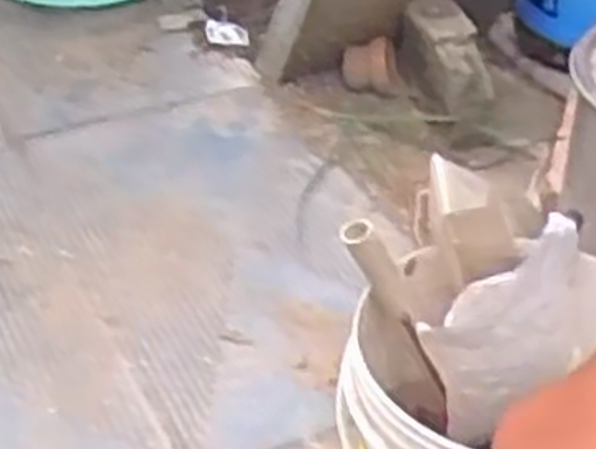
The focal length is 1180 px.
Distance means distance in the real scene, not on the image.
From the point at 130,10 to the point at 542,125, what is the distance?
49.1 cm

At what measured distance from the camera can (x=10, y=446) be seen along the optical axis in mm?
884

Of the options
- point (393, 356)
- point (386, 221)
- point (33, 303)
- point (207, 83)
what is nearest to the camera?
point (393, 356)

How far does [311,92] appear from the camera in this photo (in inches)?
51.51

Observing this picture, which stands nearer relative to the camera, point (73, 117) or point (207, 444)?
point (207, 444)

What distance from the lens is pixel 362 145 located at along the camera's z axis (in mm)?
1254

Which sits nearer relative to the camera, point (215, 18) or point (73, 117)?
point (73, 117)

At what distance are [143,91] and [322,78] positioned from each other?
0.204 meters

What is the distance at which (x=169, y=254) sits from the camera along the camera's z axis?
1.076 meters

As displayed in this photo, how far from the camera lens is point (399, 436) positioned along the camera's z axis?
67.0 cm

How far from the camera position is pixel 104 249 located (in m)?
1.076

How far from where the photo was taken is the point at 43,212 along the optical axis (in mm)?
1101

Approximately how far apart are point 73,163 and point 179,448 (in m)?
0.384

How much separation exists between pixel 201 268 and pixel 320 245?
0.122 metres

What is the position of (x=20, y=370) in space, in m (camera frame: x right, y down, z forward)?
(-0.223, 0.118, 0.951)

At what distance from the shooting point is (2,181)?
1.124 meters

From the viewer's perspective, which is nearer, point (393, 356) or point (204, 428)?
point (393, 356)

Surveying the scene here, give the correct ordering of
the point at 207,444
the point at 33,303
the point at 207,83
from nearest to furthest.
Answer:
the point at 207,444
the point at 33,303
the point at 207,83

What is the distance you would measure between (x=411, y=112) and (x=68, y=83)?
1.209 feet

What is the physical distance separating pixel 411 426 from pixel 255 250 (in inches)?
17.85

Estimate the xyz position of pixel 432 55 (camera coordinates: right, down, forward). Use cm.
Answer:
(13.9, -17.4, 122.3)

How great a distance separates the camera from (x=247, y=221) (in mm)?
1129

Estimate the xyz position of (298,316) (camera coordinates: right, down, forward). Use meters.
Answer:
(0.000, 0.079, 1.015)
